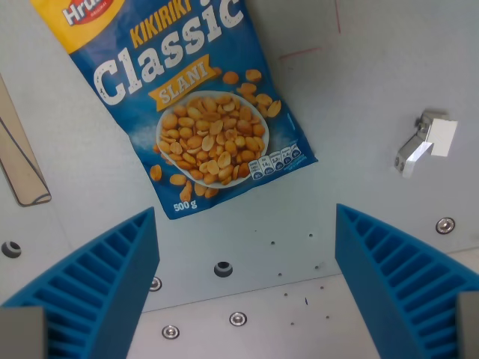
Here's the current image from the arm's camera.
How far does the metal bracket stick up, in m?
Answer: 0.020 m.
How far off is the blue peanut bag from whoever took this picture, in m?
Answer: 0.332 m.
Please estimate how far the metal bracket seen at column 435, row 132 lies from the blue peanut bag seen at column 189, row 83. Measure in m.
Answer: 0.201 m.
